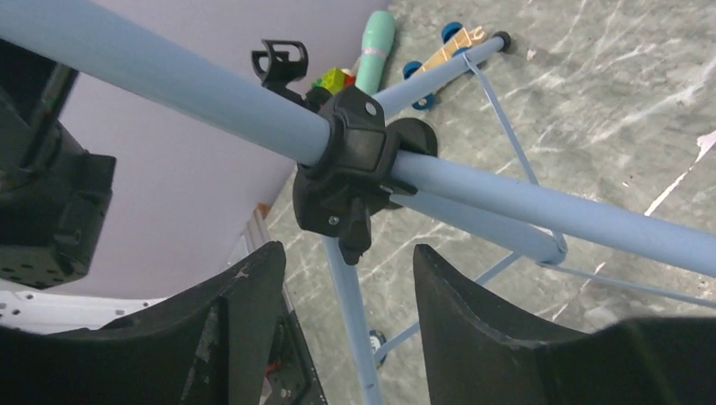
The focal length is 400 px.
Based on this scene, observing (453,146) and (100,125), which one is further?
(100,125)

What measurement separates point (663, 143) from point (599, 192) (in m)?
0.051

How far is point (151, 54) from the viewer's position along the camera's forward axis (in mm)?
109

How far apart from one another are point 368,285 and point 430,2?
39.2 cm

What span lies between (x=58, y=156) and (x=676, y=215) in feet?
1.213

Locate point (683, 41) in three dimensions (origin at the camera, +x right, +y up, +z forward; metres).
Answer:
(0.234, 0.116, 0.279)

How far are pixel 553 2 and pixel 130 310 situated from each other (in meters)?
0.550

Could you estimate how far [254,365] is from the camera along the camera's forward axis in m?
0.109

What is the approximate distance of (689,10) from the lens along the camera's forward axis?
282 mm

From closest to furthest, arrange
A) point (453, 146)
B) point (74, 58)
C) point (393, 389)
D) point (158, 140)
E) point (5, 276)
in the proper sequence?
point (74, 58) < point (5, 276) < point (393, 389) < point (453, 146) < point (158, 140)

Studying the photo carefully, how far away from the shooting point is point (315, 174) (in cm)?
14.3

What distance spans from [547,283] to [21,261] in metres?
0.358

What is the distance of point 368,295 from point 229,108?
0.367 m

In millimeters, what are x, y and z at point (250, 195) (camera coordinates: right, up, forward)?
(-206, 14, 761)

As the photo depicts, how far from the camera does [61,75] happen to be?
0.475 feet

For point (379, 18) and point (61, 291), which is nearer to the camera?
point (379, 18)

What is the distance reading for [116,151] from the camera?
628 millimetres

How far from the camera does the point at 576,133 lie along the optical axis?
0.321 meters

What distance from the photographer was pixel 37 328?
0.399 meters

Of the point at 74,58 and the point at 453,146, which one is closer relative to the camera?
the point at 74,58

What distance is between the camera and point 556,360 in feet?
0.143

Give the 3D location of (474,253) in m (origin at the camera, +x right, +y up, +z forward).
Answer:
(0.107, -0.047, 0.364)

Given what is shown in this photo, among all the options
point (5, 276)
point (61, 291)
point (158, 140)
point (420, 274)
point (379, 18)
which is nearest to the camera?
point (420, 274)
